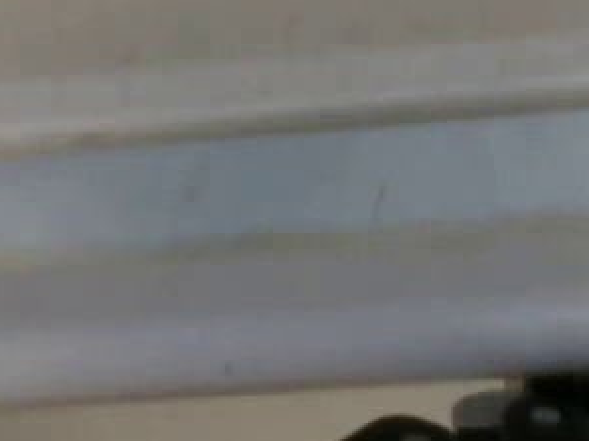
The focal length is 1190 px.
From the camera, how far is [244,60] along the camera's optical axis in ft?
0.53

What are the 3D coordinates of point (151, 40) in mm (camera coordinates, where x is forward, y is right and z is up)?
(167, -20, 25)

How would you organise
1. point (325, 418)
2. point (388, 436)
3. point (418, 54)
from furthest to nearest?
1. point (325, 418)
2. point (418, 54)
3. point (388, 436)

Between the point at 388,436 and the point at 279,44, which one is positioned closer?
the point at 388,436

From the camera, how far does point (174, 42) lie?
16.6cm

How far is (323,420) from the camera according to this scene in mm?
292

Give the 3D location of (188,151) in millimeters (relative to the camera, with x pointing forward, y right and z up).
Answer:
(315, -28, 18)

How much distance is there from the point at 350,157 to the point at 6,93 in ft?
0.50

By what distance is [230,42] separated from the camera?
0.17 metres

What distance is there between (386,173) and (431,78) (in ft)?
0.50

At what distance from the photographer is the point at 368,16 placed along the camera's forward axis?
164mm

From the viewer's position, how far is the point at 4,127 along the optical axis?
0.528ft

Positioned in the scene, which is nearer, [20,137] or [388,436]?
[388,436]

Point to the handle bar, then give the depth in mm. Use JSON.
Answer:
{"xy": [297, 321], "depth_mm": 175}

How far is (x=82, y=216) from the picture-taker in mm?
315

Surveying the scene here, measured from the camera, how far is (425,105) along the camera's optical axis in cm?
15.5

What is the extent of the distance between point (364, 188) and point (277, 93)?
0.491 feet
